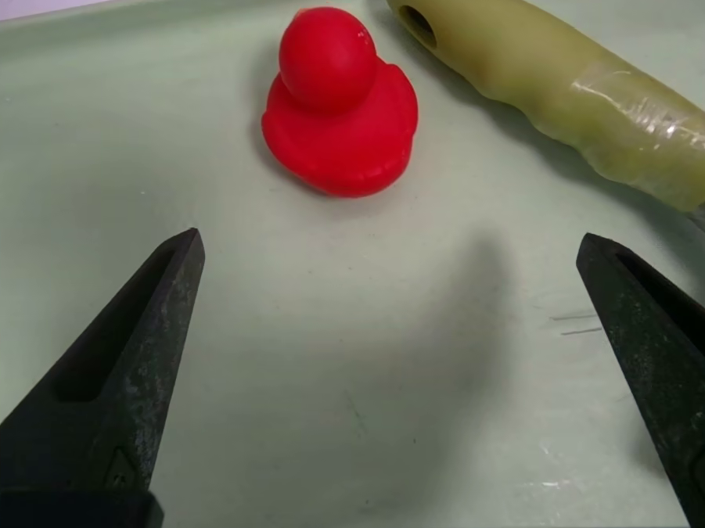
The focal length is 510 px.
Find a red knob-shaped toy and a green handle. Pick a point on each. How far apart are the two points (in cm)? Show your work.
Red knob-shaped toy: at (339, 121), depth ≈ 14.2 cm
Green handle: at (652, 143), depth ≈ 13.9 cm
Difference across the image ≈ 8.7 cm
Depth difference = 14.2 − 13.9 = 0.3 cm
Distance = √(difference across the image² + depth difference²) = √(8.7² + 0.3²) = 8.7 cm
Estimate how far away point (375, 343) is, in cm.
15.4
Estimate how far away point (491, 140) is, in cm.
16.7
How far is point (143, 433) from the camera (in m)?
0.085
